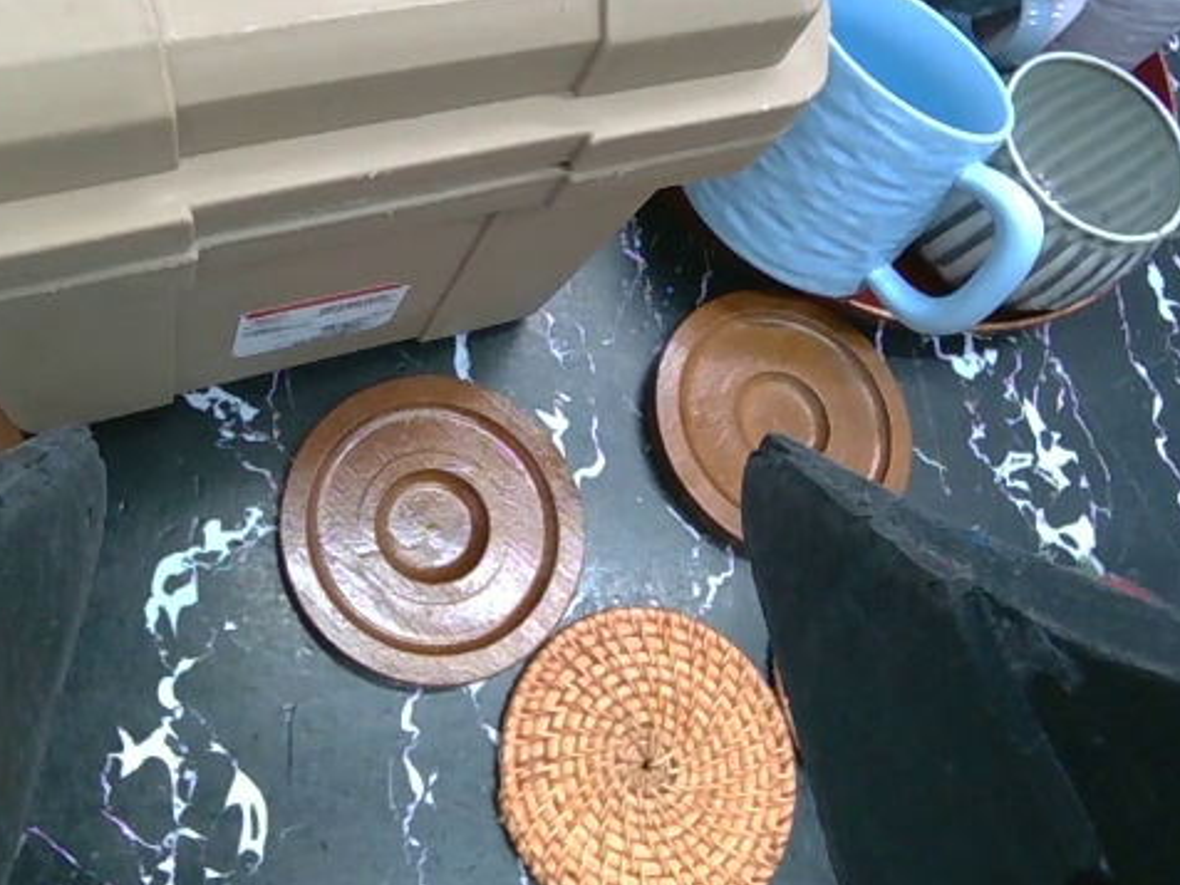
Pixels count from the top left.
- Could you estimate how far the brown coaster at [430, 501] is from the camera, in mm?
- 386 mm
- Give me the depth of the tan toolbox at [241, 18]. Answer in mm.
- 196 mm
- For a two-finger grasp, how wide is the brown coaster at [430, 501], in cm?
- 10.9 cm
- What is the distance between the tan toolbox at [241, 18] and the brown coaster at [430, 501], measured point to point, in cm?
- 22.7 cm
